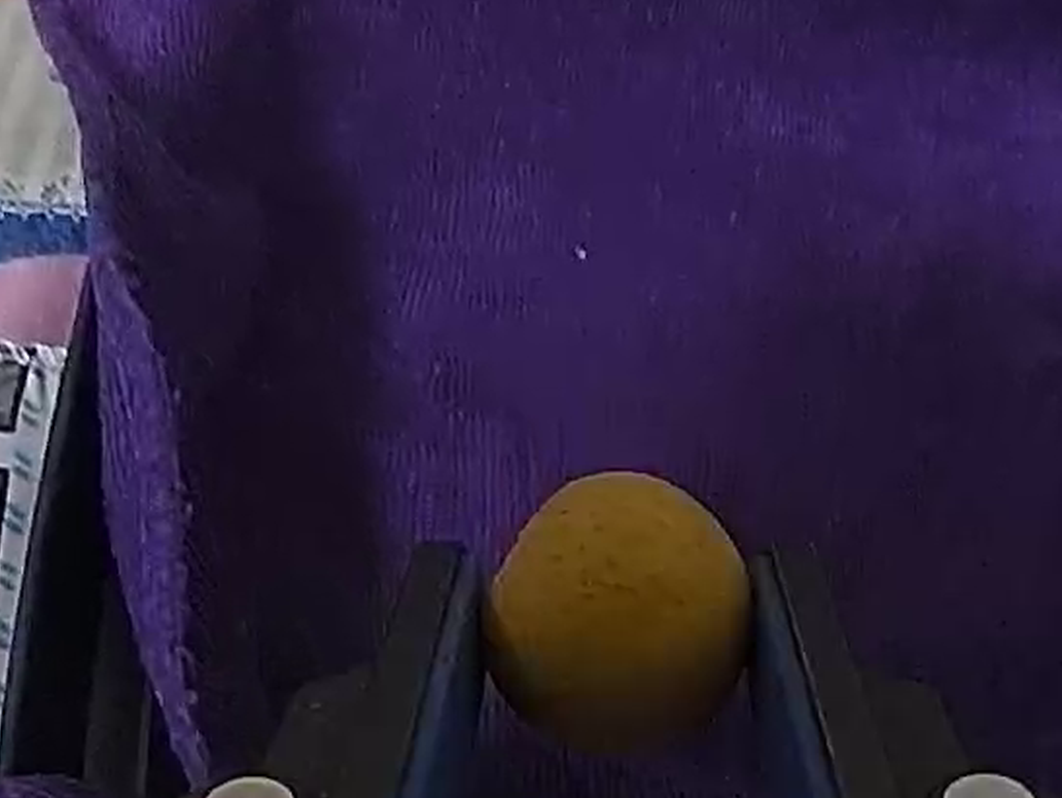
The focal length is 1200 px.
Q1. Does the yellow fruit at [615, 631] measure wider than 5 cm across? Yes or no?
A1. no

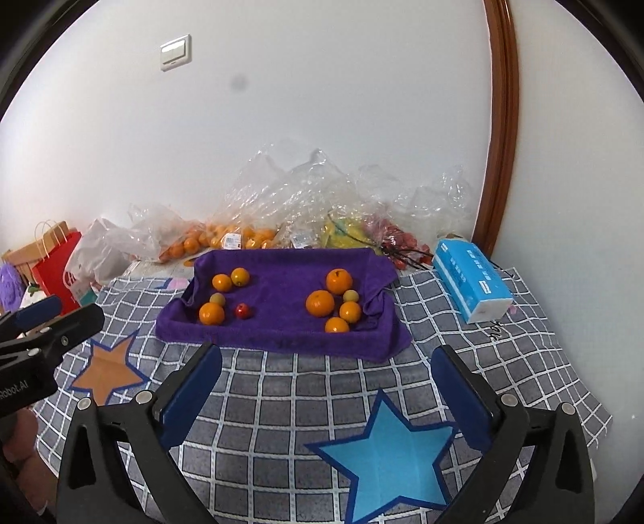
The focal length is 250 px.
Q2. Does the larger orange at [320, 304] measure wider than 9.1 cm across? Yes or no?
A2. no

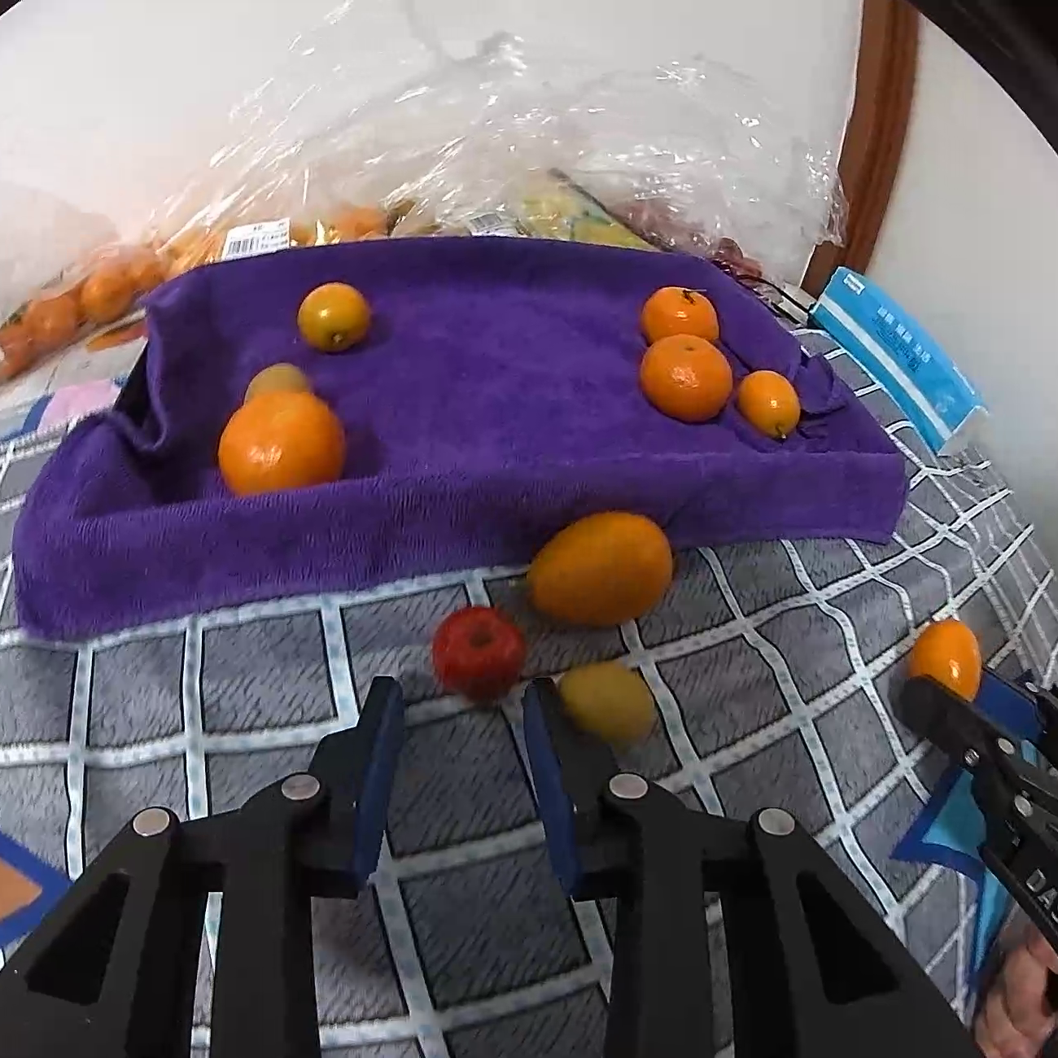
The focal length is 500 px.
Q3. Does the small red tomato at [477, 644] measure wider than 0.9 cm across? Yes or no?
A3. yes

